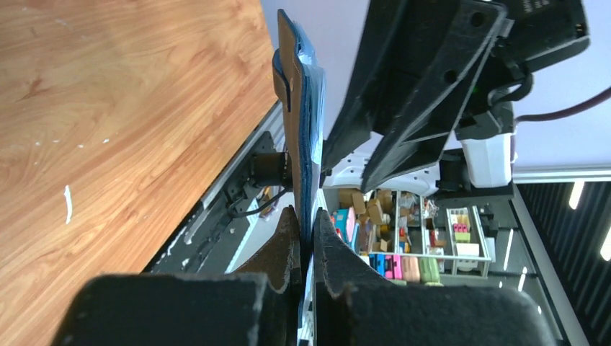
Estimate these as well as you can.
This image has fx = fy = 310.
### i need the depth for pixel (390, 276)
about 4114 mm

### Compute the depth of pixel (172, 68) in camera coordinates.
about 402 mm

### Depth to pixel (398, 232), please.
about 4681 mm

